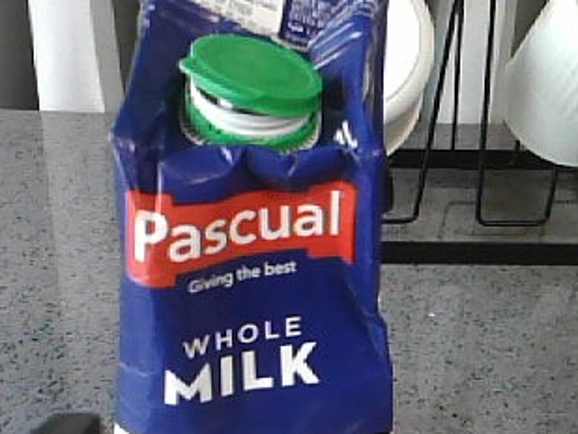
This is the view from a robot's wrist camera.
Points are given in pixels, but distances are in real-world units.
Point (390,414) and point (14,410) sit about 22.2 centimeters from each other.
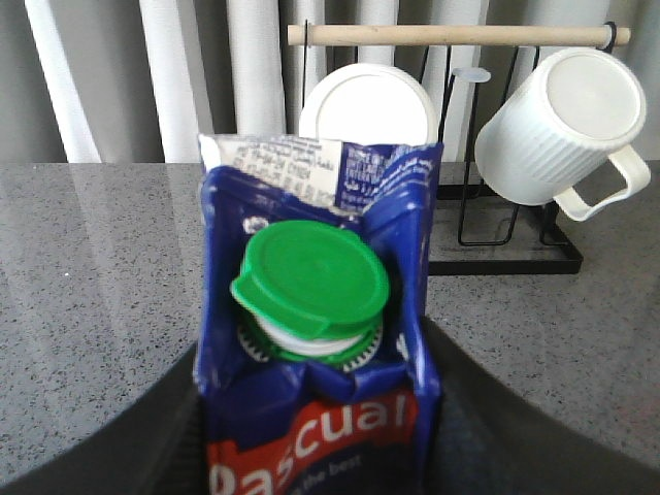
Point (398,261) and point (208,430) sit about 4.9 centimeters from each other.
